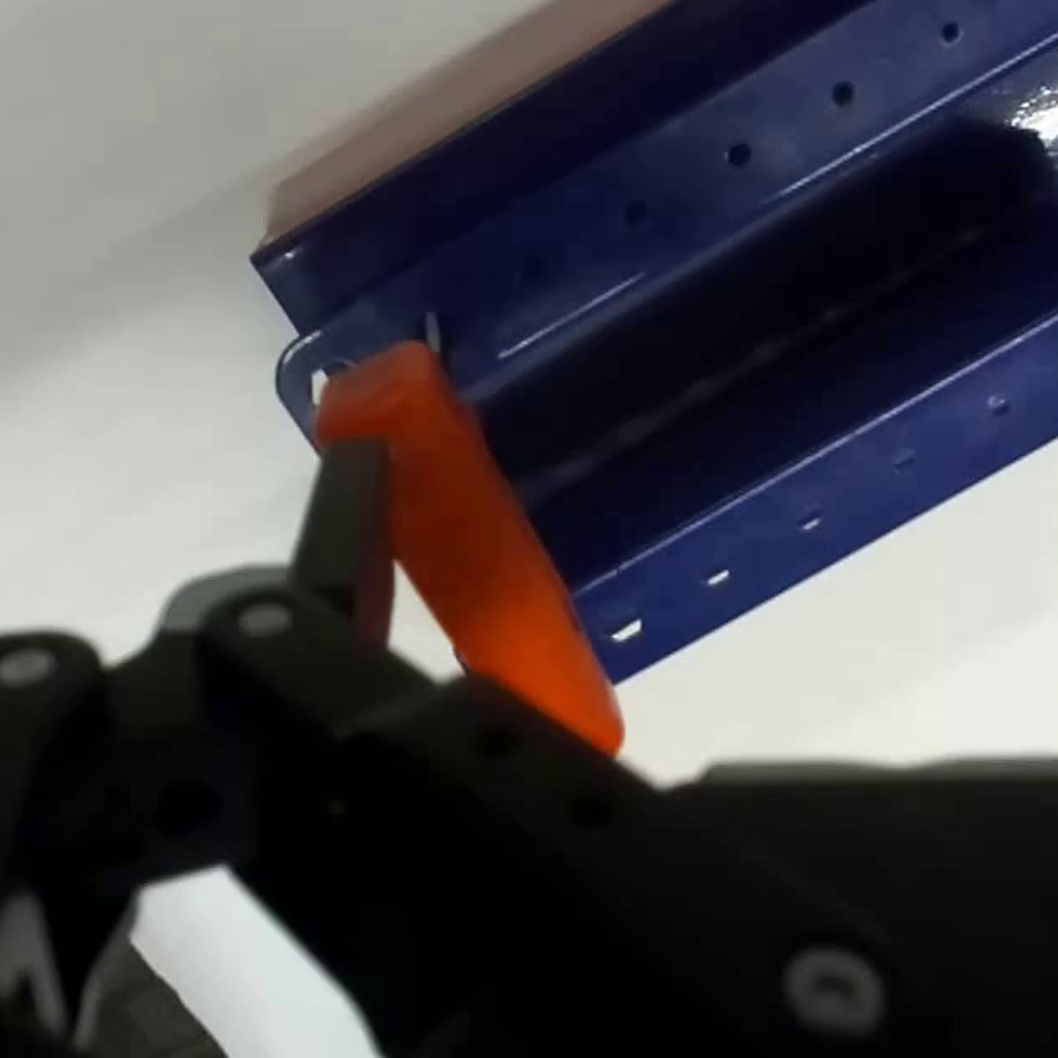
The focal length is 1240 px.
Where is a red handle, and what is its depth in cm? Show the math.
Pixel: (478, 550)
Edges: (421, 597), (533, 529)
Apparent size = sqrt((533 - 421)**2 + (597 - 529)**2) = 131 px
Physical size ~ 1.8 cm
Distance from the camera = focal length * physical size / apparent size = 1240 * 1.8 / 131 = 17.0 cm
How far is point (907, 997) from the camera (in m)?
0.07
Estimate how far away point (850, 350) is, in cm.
30.0
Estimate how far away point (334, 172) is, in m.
0.30
